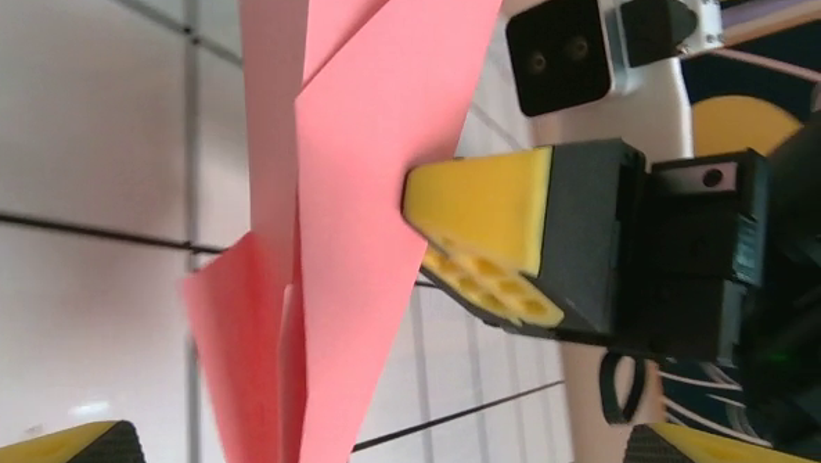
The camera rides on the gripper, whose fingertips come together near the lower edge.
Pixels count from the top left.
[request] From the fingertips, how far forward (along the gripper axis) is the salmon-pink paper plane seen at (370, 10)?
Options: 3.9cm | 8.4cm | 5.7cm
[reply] 8.4cm
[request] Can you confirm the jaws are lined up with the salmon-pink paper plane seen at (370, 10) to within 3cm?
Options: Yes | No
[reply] No
